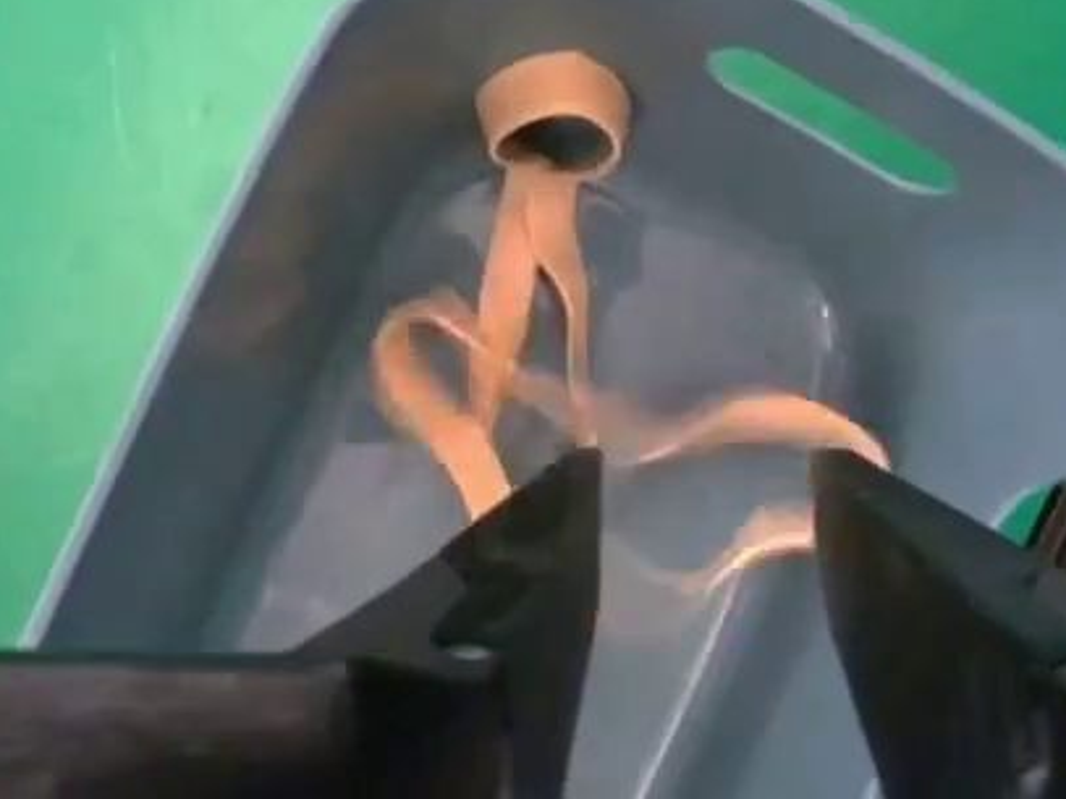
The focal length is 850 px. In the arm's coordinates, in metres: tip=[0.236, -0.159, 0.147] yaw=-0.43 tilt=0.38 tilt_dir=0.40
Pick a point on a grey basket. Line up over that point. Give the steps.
Grey basket: at (983, 313)
Where the gripper would land: (512, 368)
Offset right in the picture: about 0.108 m
Offset up in the picture: about 0.017 m
Picture right, in the arm's axes = (cos(yaw), sin(yaw)) = (cos(-0.43), sin(-0.43)) = (0.909, -0.417)
Picture up, in the arm's axes = (-sin(yaw), cos(yaw)) = (0.417, 0.909)
Move = offset right * picture right + offset up * picture up = 0.108 * (0.909, -0.417) + 0.017 * (0.417, 0.909) = (0.105, -0.030) m
Goal = tip + move = (0.236, -0.159) + (0.105, -0.030) = (0.341, -0.189) m
Length of the move = sqrt(0.105^2 + (-0.030)^2) = 0.109 m
Lined up to begin with (within 0.02 m)? 0.109 >= 0.02, so no
